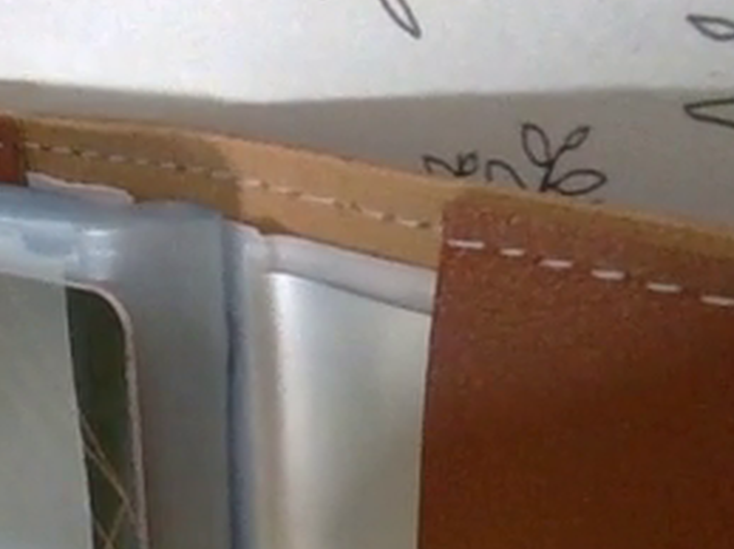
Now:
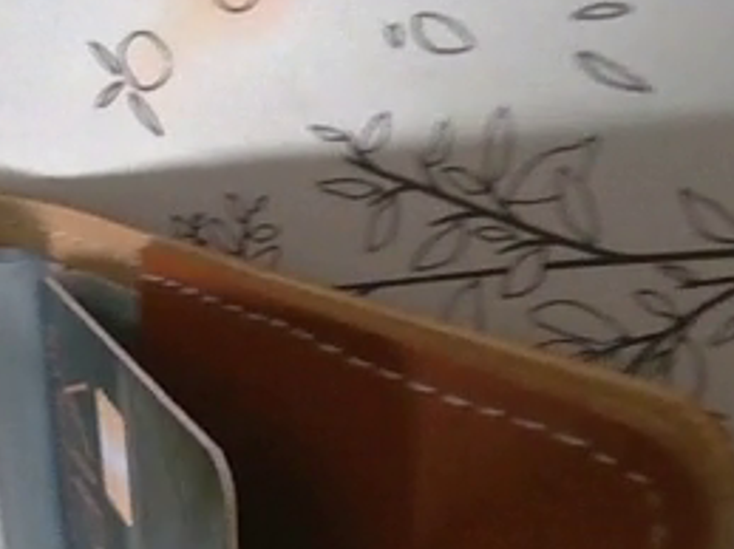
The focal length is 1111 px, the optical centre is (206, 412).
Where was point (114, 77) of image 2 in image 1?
out of view
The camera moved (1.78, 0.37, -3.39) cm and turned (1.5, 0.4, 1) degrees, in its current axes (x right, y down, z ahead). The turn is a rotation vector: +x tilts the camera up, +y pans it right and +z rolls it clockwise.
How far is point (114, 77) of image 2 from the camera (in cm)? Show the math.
Same point in image 1: out of view, so can't triangulate
Depth ~ 10.9 cm
